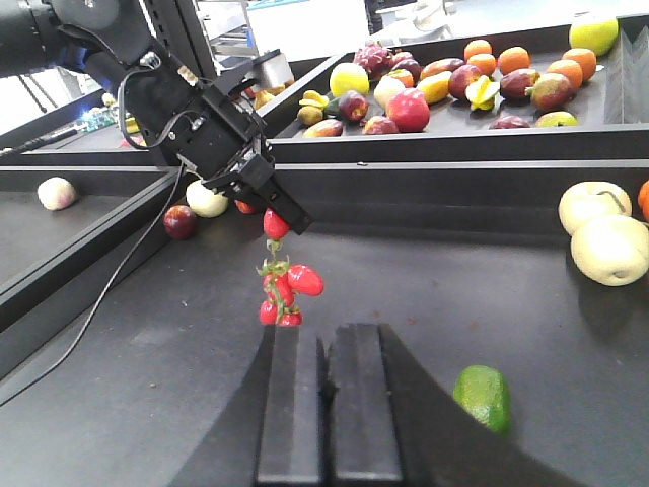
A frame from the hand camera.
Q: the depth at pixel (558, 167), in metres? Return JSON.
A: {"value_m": 0.722}
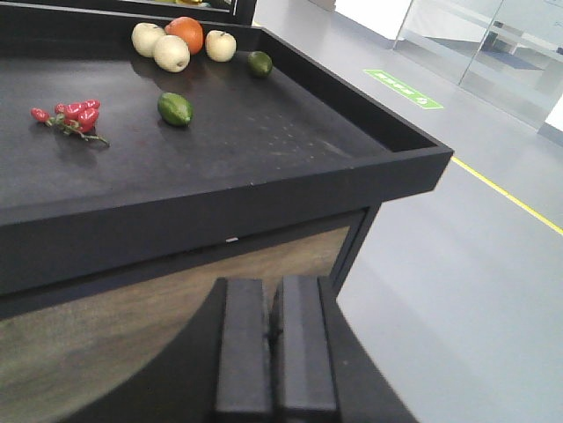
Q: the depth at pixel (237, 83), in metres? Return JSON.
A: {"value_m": 1.080}
